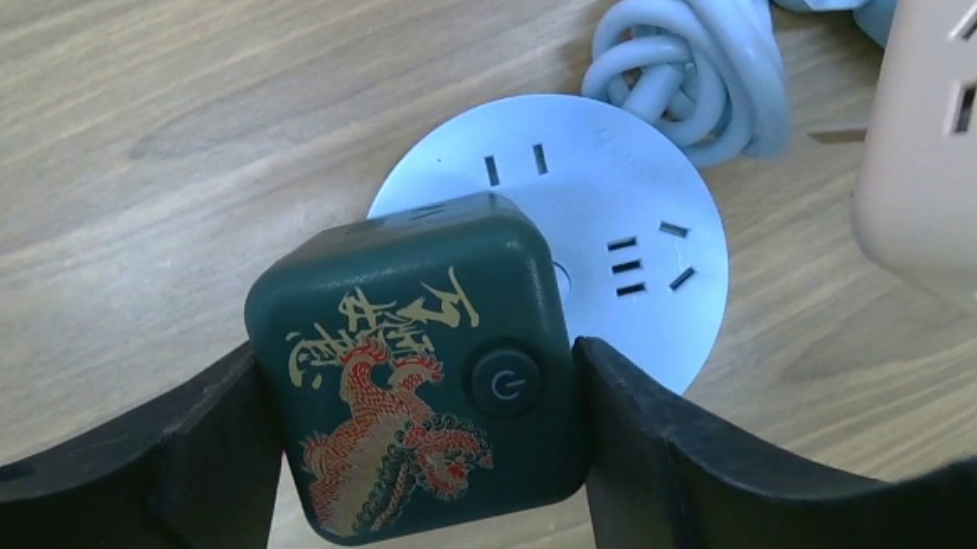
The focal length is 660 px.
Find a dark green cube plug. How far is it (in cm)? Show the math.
Location: (410, 337)
Edge pixels: (278, 404), (567, 336)
Size in pixels = √((567 − 278)² + (404 − 336)²) = 297 px
Physical size ≈ 5.3 cm
Distance = focal length × physical size / size in pixels = 660 × 5.3 / 297 = 11.8 cm
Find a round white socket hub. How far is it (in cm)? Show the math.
Location: (622, 207)
Edge pixels: (440, 128), (725, 301)
Size in pixels = √((725 − 440)² + (301 − 128)²) = 333 px
Physical size ≈ 8.9 cm
Distance = focal length × physical size / size in pixels = 660 × 8.9 / 333 = 17.6 cm
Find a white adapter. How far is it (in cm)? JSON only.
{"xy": [925, 186], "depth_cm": 9.2}
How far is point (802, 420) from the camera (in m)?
0.22
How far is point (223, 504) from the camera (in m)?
0.10
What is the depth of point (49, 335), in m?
0.20
